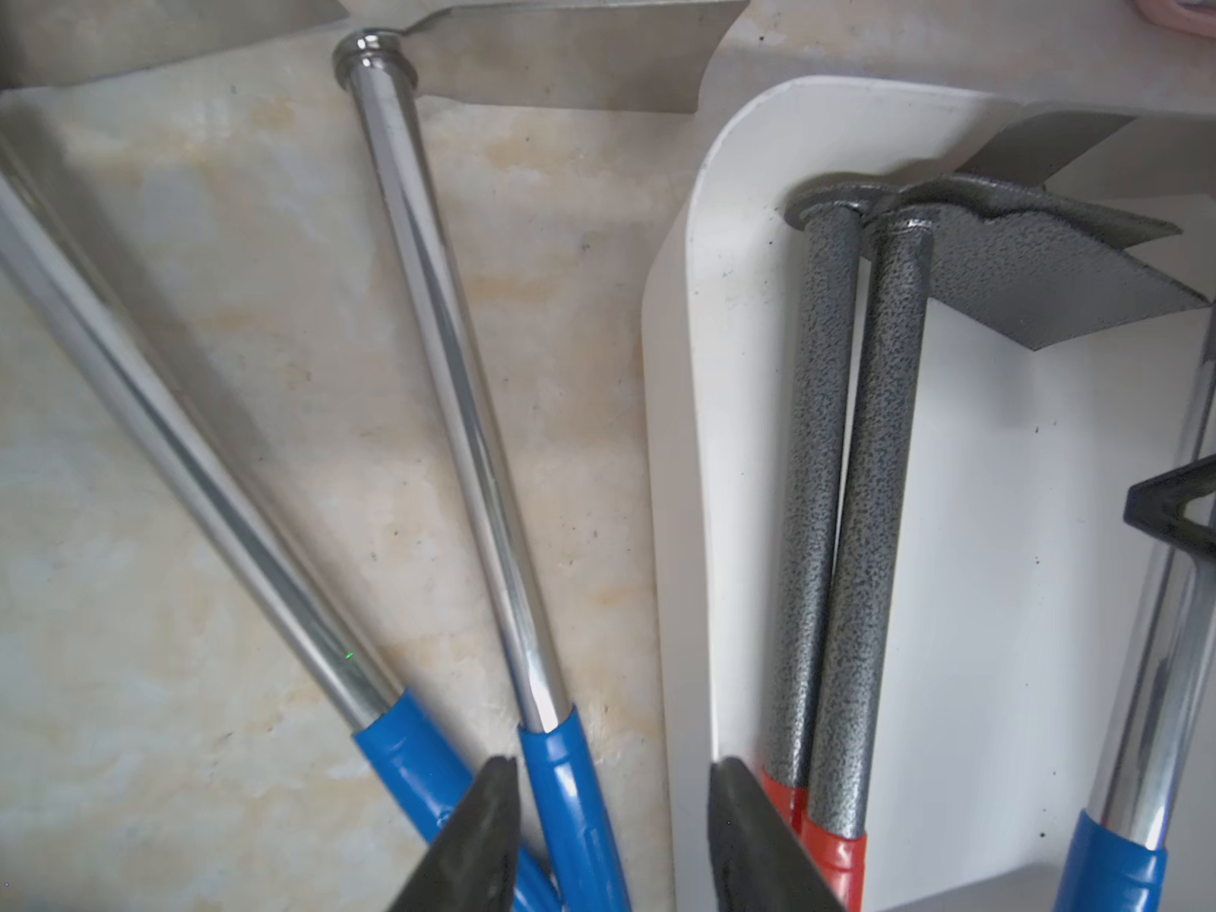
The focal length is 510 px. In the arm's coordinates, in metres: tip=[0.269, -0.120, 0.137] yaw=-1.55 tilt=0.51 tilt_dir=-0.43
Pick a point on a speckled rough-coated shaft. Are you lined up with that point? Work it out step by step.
Speckled rough-coated shaft: at (858, 603)
Where the gripper would land: (528, 606)
Offset right in the image: about 0.126 m
Offset up in the image: about -0.001 m
Image right, in the arm's axes = (cos(yaw), sin(yaw)) = (cos(-1.55), sin(-1.55)) = (0.021, -1.000)
Image up, in the arm's axes = (-sin(yaw), cos(yaw)) = (1.000, 0.021)
Move = offset right * image right + offset up * image up = 0.126 * (0.021, -1.000) + (-0.001) * (1.000, 0.021) = (0.002, -0.126) m
Goal = tip + move = (0.269, -0.120) + (0.002, -0.126) = (0.271, -0.246) m
Length of the move = sqrt(0.002^2 + (-0.126)^2) = 0.126 m
Lined up (within 0.02 m)? 0.126 >= 0.02, so no
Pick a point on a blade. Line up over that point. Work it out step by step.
Blade: at (615, 55)
Where the gripper would land: (528, 606)
Offset right in the image: about 0.031 m
Offset up in the image: about 0.192 m
Image right, in the arm's axes = (cos(yaw), sin(yaw)) = (cos(-1.55), sin(-1.55)) = (0.021, -1.000)
Image up, in the arm's axes = (-sin(yaw), cos(yaw)) = (1.000, 0.021)
Move = offset right * image right + offset up * image up = 0.031 * (0.021, -1.000) + 0.192 * (1.000, 0.021) = (0.193, -0.027) m
Goal = tip + move = (0.269, -0.120) + (0.193, -0.027) = (0.462, -0.147) m
Length of the move = sqrt(0.193^2 + (-0.027)^2) = 0.195 m
Lined up already (within 0.02 m)? 0.195 >= 0.02, so no
